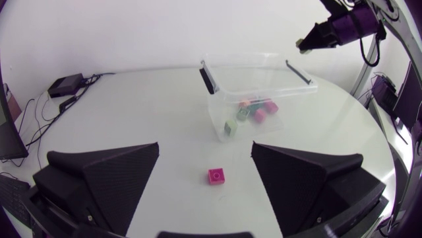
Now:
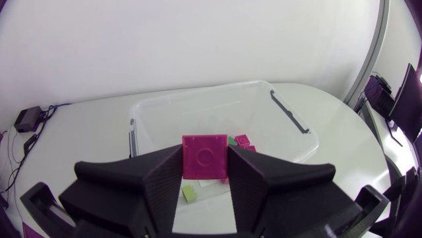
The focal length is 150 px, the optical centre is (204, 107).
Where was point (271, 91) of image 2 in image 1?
[286, 60]
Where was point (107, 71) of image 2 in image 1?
[158, 47]
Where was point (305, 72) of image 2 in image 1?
[316, 64]
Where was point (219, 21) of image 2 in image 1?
[248, 17]
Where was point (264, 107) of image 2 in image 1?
[282, 72]
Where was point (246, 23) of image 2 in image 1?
[268, 20]
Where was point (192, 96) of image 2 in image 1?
[238, 56]
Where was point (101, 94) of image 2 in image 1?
[147, 66]
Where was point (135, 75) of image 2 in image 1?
[181, 52]
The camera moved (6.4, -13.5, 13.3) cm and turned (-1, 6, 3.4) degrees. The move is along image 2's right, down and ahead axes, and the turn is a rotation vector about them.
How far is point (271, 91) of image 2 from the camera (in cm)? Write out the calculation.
In image 1: (286, 60)
Lens distortion: too large to triangulate
Estimated depth ≈ 29.5 cm
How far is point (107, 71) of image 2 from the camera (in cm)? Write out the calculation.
In image 1: (158, 47)
Lens distortion: too large to triangulate
Estimated depth ≈ 44.8 cm
